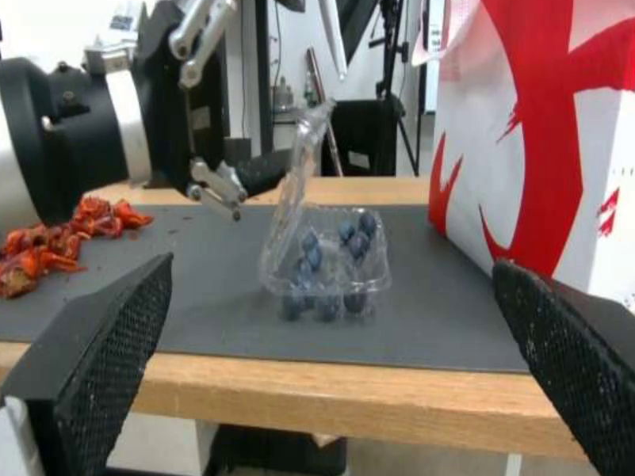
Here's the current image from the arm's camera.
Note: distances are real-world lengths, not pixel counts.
how far apart point (305, 39) and point (77, 389)
Answer in a sentence.
The distance is about 2849 mm.
What depth would a depth sensor at the camera report for point (305, 39)? Tell me briefly.
Close to 2708 mm.
In this picture, how far from the camera is point (200, 368)? Tell me briefly.
256 mm, roughly.
Quick check: how far is point (200, 368) from point (552, 175)? Tell me briefly.
Best guess: 257 mm.
How much distance lies between point (113, 85) and point (209, 451), point to point? Answer in a sentence.
It comes to 1164 mm.
Say the depth of point (209, 451). Answer in a sentence.
I'd say 1190 mm.
